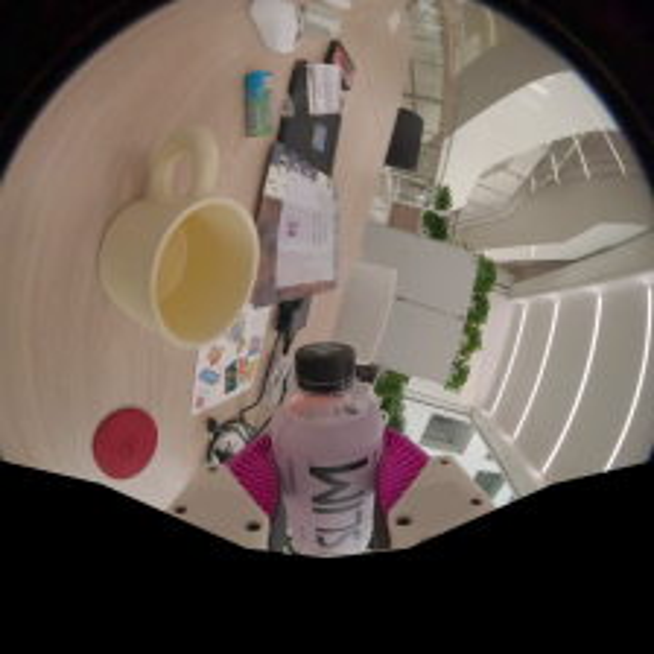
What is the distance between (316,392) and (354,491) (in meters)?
0.051

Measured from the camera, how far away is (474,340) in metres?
2.733

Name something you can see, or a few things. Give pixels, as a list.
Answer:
- wooden table [118, 132]
- small red disc [121, 442]
- clear plastic water bottle [331, 462]

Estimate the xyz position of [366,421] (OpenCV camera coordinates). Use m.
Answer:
(0.016, 0.040, 0.101)

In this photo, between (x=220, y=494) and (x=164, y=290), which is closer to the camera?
(x=220, y=494)

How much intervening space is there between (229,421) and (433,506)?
14.19 inches

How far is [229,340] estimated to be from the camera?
0.316 m

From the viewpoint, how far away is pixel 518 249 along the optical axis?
4856mm

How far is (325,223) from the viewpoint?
0.435m

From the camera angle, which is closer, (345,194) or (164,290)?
(164,290)

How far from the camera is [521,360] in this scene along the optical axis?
5.811 m

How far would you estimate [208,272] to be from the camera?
17.7cm

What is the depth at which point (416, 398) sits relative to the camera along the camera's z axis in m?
6.771

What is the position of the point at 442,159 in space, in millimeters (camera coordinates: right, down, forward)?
(2023, -2963, 3467)

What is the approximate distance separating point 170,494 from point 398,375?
296.9cm

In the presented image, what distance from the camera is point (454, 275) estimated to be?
8.819 ft

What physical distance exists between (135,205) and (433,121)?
16.770ft
